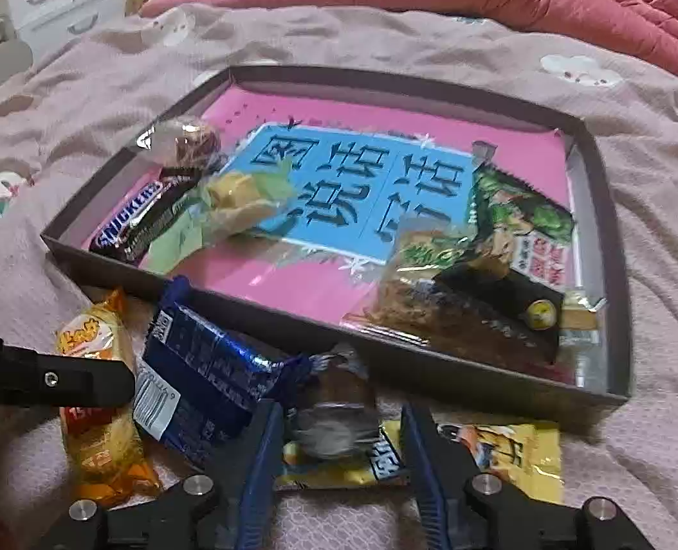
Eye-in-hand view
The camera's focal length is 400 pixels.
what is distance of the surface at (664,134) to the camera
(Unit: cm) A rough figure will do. 26 centimetres
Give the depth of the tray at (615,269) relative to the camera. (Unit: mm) 160 millimetres
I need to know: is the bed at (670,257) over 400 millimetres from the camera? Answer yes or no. No
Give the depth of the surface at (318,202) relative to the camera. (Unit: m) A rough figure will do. 0.23 metres
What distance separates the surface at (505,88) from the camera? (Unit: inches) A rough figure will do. 12 inches
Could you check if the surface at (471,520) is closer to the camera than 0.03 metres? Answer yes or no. No
